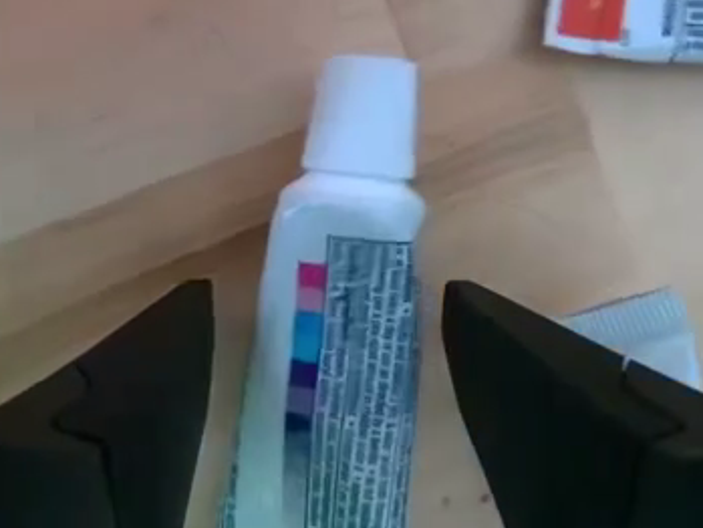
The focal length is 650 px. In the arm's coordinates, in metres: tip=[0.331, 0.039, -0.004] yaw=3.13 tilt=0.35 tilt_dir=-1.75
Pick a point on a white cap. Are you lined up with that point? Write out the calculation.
White cap: pixel (359, 146)
Going straight down, the gripper lands at: (333, 315)
Offset right in the image ≈ 0.002 m
Offset up in the image ≈ 0.027 m
Image right, in the arm's axes = (cos(yaw), sin(yaw)) = (cos(3.13), sin(3.13)) = (-1.000, 0.012)
Image up, in the arm's axes = (-sin(yaw), cos(yaw)) = (-0.012, -1.000)
Move = offset right × image right + offset up × image up = 0.002 × (-1.000, 0.012) + 0.027 × (-0.012, -1.000) = (-0.002, -0.027) m
Target = tip + move = (0.331, 0.039) + (-0.002, -0.027) = (0.329, 0.012) m
Distance to move = √((-0.002)² + (-0.027)²) = 0.027 m
Lined up (within 0.02 m)? 0.027 ≥ 0.02, so no
